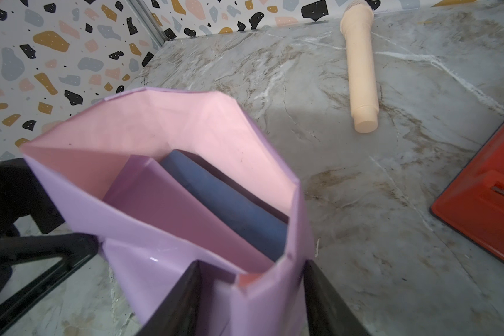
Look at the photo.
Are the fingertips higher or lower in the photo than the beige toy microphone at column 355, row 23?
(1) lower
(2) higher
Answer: 1
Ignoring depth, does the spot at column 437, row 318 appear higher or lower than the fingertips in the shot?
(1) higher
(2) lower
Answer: 2
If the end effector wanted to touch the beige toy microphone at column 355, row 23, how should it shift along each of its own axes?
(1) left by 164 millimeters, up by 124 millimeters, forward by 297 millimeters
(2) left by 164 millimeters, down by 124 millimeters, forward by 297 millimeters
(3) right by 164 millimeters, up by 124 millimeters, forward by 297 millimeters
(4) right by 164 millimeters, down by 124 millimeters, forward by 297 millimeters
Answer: 3
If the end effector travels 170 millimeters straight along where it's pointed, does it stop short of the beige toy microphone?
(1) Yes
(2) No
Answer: 1
